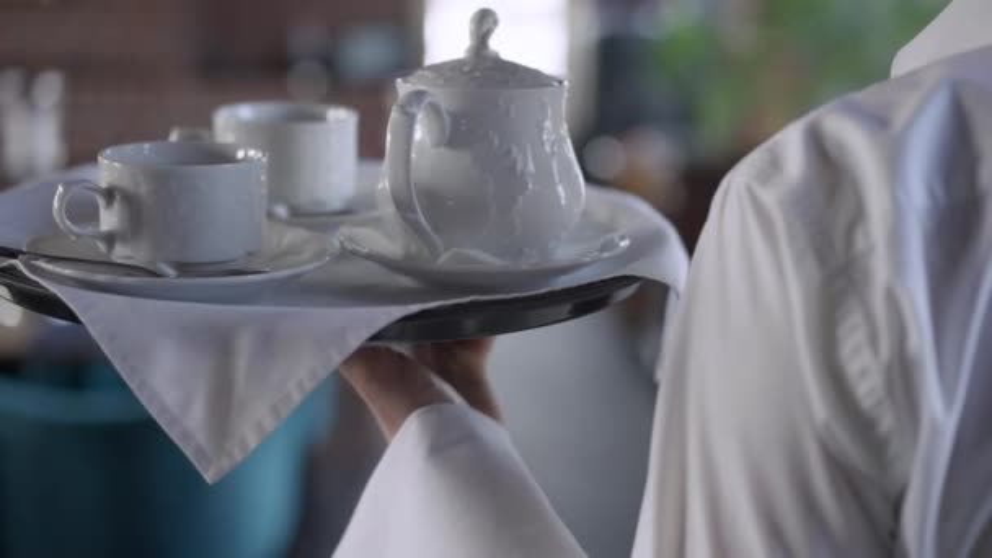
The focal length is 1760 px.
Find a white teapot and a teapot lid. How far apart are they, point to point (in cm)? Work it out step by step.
White teapot: pixel (483, 157), depth ~ 89.2 cm
Teapot lid: pixel (482, 64), depth ~ 90.9 cm
Gap across the image ~ 4.9 cm
Depth gap = 90.9 - 89.2 = 1.7 cm
Total distance = sqrt(gap across the image**2 + depth gap**2) = sqrt(4.9**2 + 1.7**2) = 5.2 cm
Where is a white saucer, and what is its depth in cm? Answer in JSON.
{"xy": [196, 287], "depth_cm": 82.4}
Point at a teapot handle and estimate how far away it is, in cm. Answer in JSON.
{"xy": [405, 157], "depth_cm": 88.2}
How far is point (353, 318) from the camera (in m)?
0.799
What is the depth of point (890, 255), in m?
0.637
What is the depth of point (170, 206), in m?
0.868
